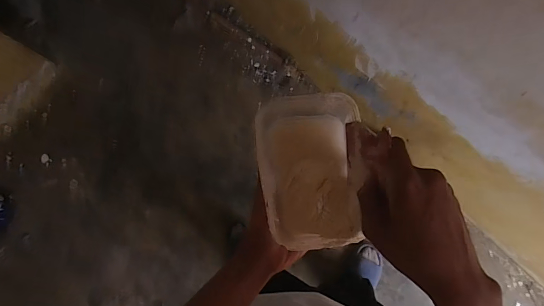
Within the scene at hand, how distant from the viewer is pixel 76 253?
1.379 metres

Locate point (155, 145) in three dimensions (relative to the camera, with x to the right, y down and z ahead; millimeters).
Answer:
(-479, -31, 1481)

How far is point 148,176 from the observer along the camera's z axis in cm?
145.5

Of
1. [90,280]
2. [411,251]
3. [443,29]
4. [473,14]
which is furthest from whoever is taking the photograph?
[90,280]

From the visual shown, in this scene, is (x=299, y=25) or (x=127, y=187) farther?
(x=127, y=187)

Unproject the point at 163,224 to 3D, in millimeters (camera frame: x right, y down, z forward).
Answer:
(-436, 287, 1436)

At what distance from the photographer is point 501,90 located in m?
0.664

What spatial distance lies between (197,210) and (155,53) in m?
0.686

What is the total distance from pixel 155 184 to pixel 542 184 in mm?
1251

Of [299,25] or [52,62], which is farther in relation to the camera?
[52,62]

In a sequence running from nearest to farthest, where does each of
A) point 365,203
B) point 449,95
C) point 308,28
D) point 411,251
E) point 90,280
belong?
point 411,251, point 365,203, point 449,95, point 308,28, point 90,280

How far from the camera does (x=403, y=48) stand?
787mm

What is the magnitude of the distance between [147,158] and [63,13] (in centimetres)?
72.6

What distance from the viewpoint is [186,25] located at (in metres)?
1.529

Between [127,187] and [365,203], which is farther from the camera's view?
[127,187]

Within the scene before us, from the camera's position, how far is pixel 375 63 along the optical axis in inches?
37.56

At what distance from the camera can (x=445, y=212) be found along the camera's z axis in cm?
29.9

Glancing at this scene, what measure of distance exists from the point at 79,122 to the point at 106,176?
255mm

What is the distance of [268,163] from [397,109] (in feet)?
2.475

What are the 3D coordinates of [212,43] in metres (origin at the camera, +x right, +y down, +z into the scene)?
(-0.252, -0.460, 1.515)

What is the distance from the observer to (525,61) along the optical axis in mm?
575

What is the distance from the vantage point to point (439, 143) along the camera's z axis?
1.035 meters

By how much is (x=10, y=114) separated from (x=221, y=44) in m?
0.914
